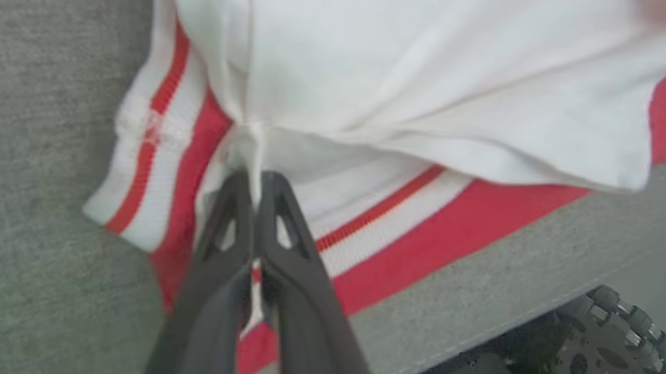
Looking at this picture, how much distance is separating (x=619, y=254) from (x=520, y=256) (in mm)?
66

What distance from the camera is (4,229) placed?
0.275 ft

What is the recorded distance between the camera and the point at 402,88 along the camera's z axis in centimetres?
11.0

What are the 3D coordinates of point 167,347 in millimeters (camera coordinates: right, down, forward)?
(-22, 22, 63)

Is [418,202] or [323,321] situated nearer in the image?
[323,321]

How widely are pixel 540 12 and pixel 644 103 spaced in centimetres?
4.6

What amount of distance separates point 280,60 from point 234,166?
0.024 meters

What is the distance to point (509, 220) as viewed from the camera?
0.159 metres

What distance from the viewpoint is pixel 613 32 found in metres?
0.139

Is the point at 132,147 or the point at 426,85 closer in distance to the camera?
the point at 132,147

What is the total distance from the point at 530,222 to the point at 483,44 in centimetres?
7.0

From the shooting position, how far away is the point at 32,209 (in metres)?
0.086

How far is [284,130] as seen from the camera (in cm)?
9.9

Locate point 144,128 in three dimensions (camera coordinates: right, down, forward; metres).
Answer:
(-0.036, -0.011, 0.088)

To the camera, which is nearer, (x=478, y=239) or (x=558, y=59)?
(x=558, y=59)

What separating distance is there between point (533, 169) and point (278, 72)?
0.248ft

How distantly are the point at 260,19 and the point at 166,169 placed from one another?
0.113 feet

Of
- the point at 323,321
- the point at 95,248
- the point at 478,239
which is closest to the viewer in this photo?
the point at 323,321

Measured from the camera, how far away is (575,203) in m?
0.182

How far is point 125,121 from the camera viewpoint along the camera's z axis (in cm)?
8.7

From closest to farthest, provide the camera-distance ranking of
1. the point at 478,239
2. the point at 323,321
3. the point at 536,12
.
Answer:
1. the point at 323,321
2. the point at 536,12
3. the point at 478,239

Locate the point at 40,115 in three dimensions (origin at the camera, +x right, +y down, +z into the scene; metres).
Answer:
(-0.057, -0.014, 0.084)

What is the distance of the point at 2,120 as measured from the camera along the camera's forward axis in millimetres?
81
